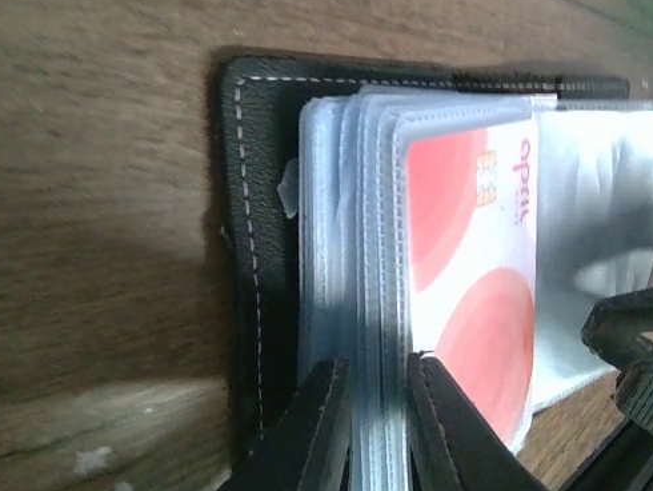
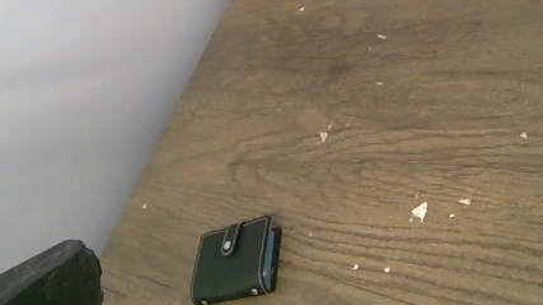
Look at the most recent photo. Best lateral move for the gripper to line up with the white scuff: right.
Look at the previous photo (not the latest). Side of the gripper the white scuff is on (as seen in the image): left
